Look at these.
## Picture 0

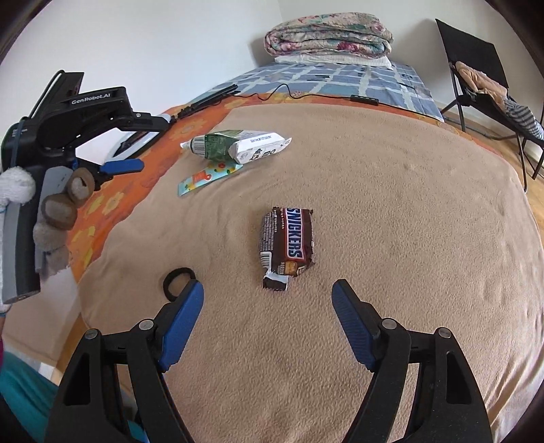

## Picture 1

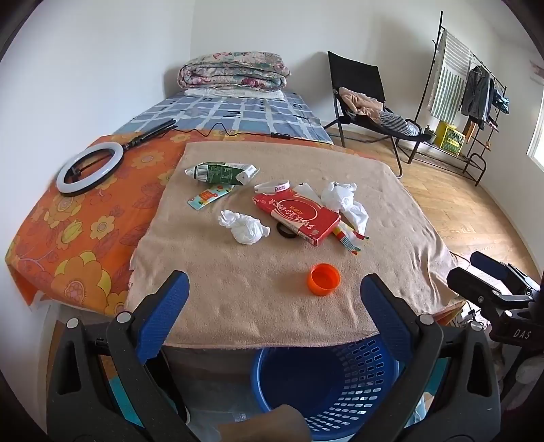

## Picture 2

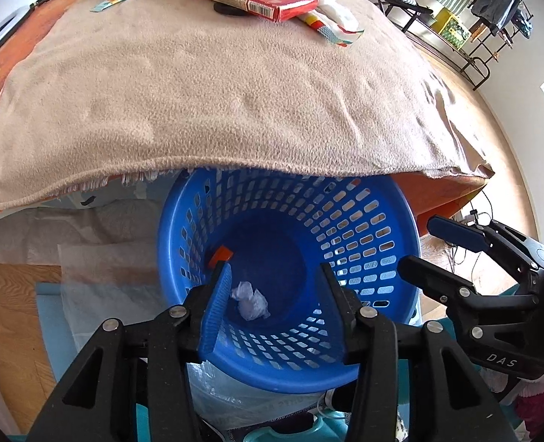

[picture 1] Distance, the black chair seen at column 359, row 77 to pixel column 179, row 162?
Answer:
About 170.9 cm
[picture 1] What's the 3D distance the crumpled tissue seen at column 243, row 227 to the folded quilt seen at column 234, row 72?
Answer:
About 124.4 cm
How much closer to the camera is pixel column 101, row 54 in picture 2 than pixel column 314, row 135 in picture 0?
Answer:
18.7 cm
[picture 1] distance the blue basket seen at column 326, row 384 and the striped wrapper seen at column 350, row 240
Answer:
About 37.5 cm
